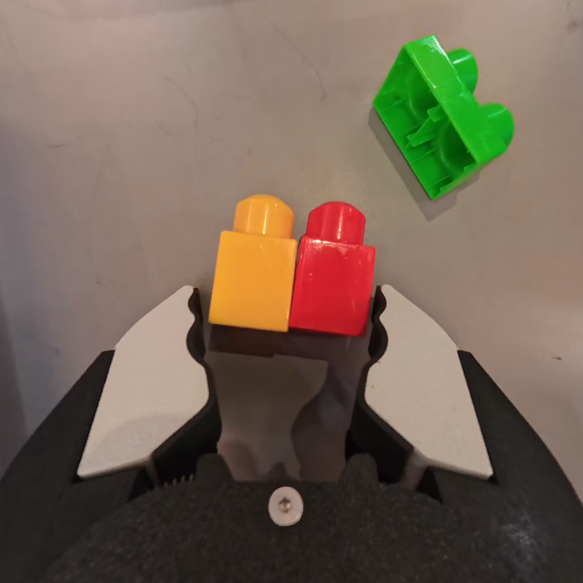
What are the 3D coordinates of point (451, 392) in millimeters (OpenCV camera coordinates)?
(41, 26, 73)

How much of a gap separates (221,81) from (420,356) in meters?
0.170

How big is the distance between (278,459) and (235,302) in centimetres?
8.0

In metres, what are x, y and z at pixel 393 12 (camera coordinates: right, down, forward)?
(0.059, -0.160, 0.175)

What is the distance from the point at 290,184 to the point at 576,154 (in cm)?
16.5

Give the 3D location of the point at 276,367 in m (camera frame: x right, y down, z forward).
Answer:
(-0.008, 0.038, 0.140)

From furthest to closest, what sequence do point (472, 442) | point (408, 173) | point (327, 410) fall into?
point (408, 173) → point (327, 410) → point (472, 442)

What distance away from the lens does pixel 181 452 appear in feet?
0.208

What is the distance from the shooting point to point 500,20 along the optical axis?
0.179m

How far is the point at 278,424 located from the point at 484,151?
15.4cm

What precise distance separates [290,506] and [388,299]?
0.264 feet

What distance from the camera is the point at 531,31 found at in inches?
7.08

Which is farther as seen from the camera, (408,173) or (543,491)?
(408,173)

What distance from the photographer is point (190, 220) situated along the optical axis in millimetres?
149

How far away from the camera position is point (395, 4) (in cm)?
17.6

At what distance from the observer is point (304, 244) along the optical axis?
120 mm

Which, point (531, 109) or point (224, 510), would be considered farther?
point (531, 109)

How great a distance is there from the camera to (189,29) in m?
0.165

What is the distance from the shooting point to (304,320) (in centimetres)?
11.5

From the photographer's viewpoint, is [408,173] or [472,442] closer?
[472,442]

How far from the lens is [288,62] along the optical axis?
0.166 metres

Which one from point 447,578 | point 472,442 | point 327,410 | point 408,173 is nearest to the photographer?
point 447,578

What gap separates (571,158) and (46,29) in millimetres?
295
